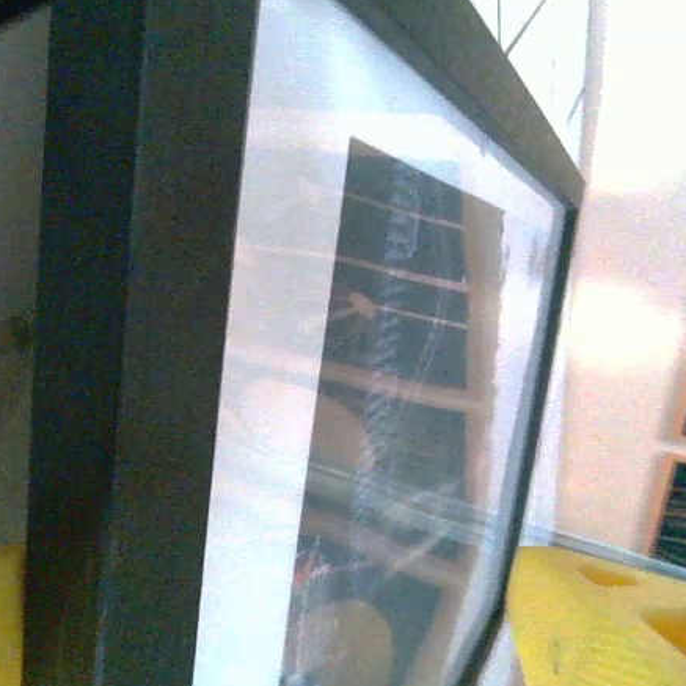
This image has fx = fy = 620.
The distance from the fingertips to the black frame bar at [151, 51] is 0.073 m.
